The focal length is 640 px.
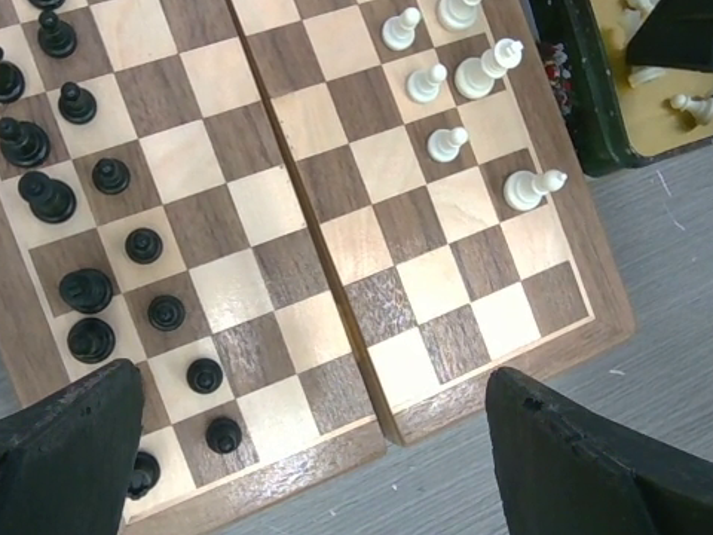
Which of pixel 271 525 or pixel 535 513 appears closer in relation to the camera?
pixel 535 513

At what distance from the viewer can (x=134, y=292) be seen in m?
0.274

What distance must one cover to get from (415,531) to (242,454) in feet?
0.354

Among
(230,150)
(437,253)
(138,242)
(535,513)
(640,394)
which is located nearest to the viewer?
(535,513)

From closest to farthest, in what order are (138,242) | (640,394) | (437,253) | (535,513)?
(535,513)
(138,242)
(437,253)
(640,394)

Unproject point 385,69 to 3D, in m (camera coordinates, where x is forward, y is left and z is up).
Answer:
(0.313, -0.013, 0.095)

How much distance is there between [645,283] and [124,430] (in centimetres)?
32.8

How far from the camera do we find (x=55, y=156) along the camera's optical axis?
0.269 meters

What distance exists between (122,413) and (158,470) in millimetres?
149

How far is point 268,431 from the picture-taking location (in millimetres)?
285

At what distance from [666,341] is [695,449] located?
2.63 inches

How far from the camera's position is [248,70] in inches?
11.59

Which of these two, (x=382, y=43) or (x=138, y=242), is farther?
(x=382, y=43)

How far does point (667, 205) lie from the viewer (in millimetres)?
386

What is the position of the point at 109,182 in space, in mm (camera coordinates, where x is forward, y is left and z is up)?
(265, 104, 36)

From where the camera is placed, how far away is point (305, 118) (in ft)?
0.984

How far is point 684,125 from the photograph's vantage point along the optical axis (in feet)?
1.273

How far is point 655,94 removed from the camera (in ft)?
1.261

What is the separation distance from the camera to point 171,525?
0.889 feet

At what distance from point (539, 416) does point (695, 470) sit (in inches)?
1.17

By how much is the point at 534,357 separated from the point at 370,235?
0.104 meters

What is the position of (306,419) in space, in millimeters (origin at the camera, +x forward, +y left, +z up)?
(290, 23, -70)
